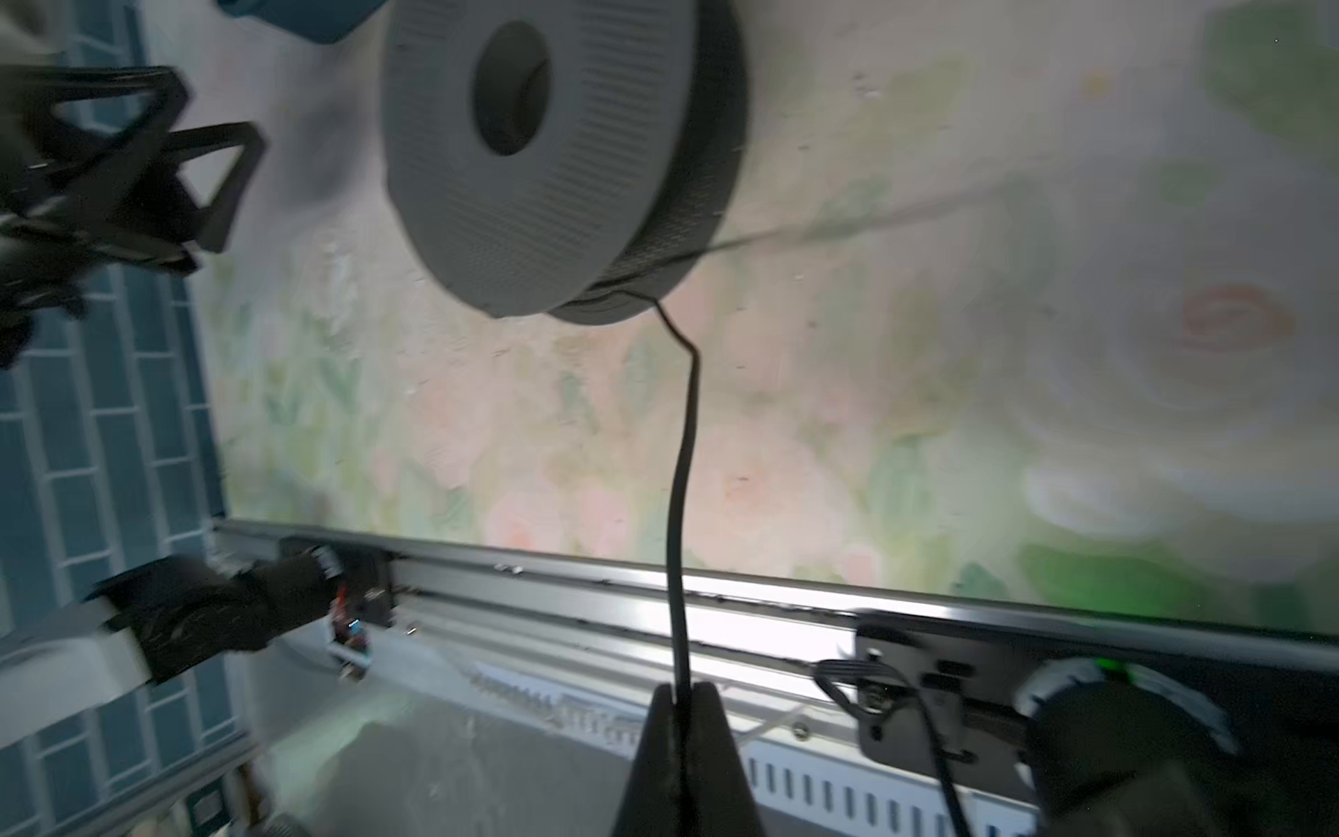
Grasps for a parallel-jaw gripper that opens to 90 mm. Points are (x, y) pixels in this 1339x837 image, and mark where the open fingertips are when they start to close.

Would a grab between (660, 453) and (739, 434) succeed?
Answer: Yes

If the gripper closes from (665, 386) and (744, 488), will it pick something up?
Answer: Yes

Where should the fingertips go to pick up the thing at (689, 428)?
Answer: [[671, 448], [723, 429]]

